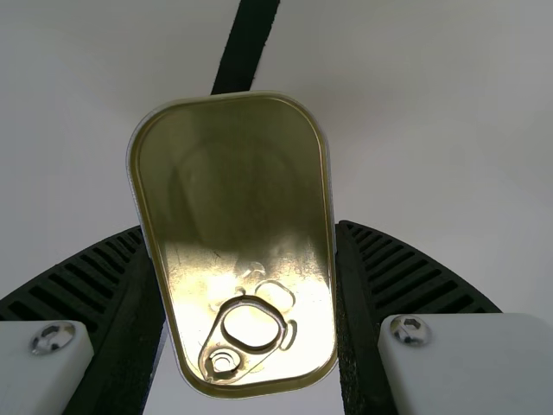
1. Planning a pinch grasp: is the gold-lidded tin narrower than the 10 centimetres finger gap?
Yes
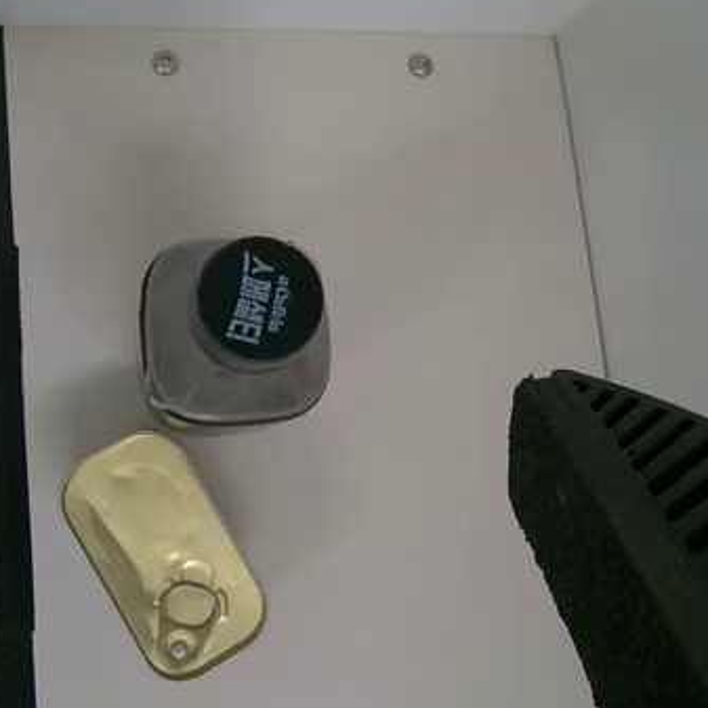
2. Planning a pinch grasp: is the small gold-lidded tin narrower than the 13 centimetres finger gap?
Yes
